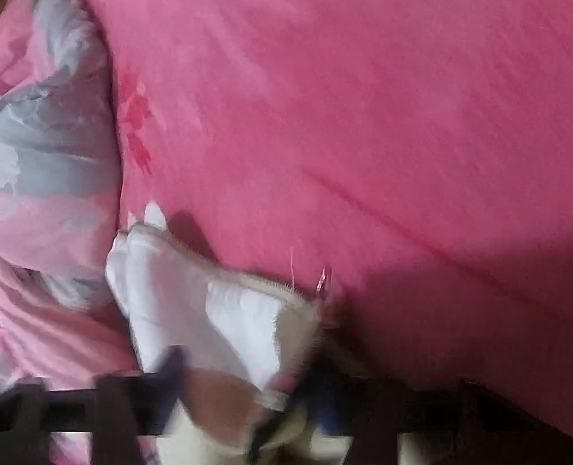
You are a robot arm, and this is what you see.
- camera depth of point (85, 85): 381 millimetres.
- front-most of point (400, 400), point (68, 297): Point (400, 400).
- point (310, 175) depth (from camera): 148 millimetres.
- point (370, 242) depth value: 126 millimetres.
- point (313, 128) distance to camera: 140 millimetres.
- distance camera to point (456, 374): 104 millimetres.
